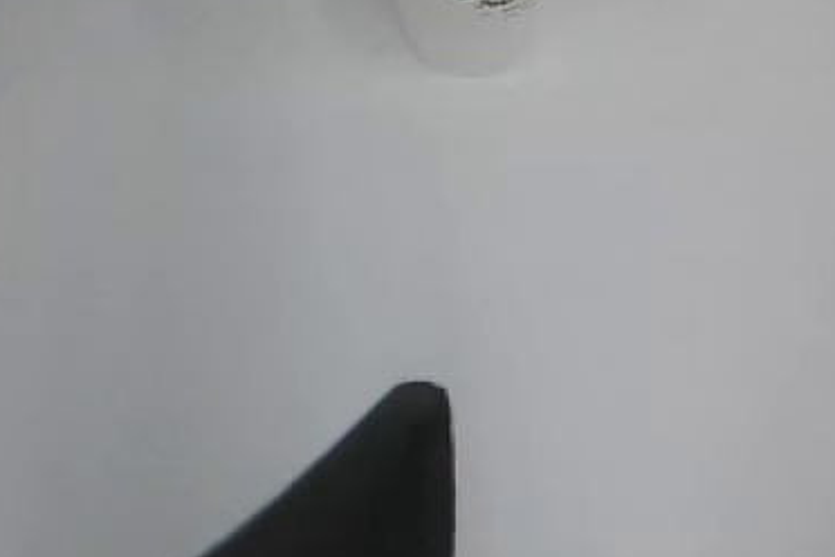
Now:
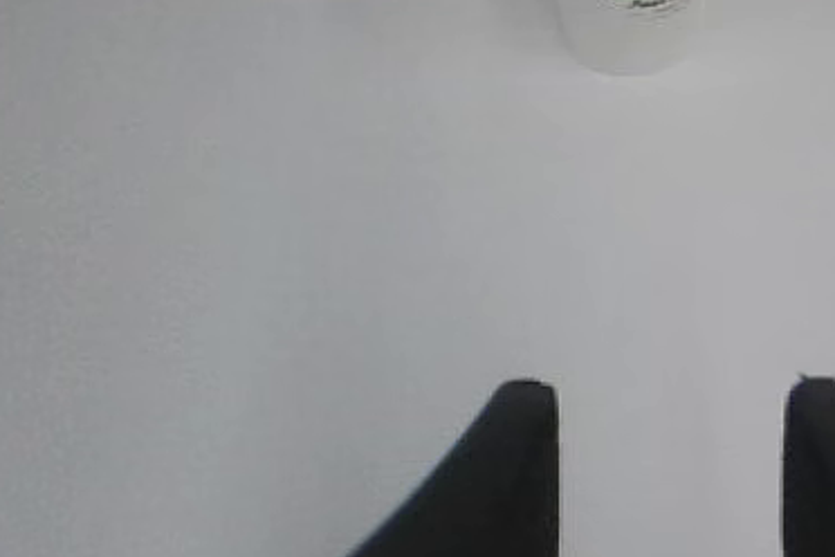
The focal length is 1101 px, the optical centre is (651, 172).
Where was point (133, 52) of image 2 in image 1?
out of view
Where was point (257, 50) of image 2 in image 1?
[67, 66]
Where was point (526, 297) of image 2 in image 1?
[388, 311]
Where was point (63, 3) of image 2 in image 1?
out of view
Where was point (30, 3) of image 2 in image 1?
out of view
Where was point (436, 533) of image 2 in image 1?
on the gripper
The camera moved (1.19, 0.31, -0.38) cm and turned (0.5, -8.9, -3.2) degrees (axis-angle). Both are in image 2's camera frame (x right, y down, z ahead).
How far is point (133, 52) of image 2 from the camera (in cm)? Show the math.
Match in image 1: out of view, so can't triangulate
Depth by eye ≈ 48.8 cm
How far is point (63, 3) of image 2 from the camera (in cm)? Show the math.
Match in image 1: out of view, so can't triangulate
Depth by eye ≈ 50.9 cm
